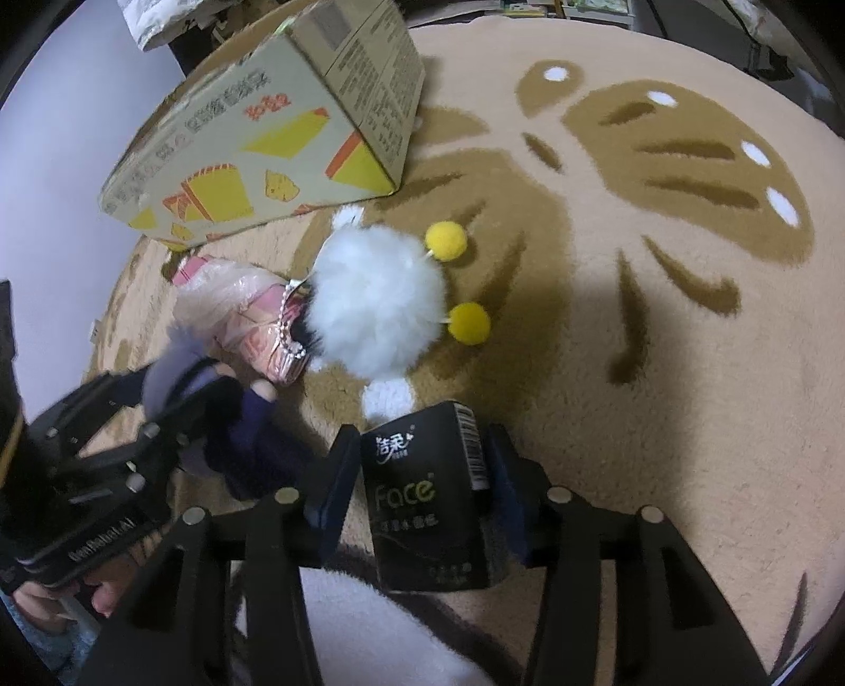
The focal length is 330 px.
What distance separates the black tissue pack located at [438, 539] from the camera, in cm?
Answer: It's 8.9 centimeters away.
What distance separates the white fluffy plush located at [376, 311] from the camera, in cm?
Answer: It's 10.5 centimeters away.
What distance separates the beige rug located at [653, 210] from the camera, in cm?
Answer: It's 11.2 centimeters away.
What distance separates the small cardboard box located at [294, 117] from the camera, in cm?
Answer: It's 10.8 centimeters away.
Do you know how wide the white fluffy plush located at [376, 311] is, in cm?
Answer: Looks like 5.4 centimeters.
